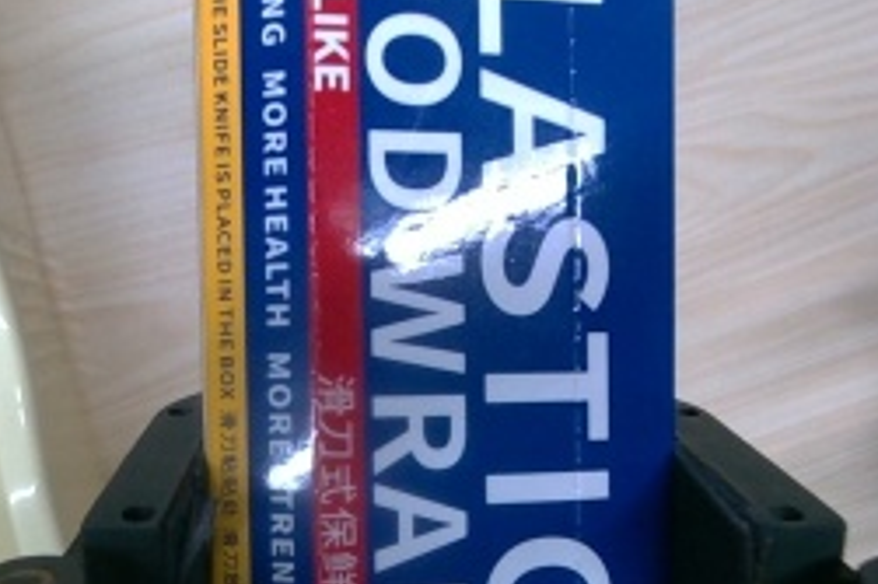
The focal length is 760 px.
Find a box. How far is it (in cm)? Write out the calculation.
Position in the image: (439, 113)
Edges: (206, 400), (668, 393)
Span in pixels = sqrt((668 - 206)^2 + (400 - 393)^2) = 462 px
Physical span ≈ 5.3 cm
Depth = focal length * physical span / span in pixels = 760 * 5.3 / 462 = 8.7 cm
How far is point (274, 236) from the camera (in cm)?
8.4
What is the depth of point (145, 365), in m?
0.33
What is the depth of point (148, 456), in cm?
8.5
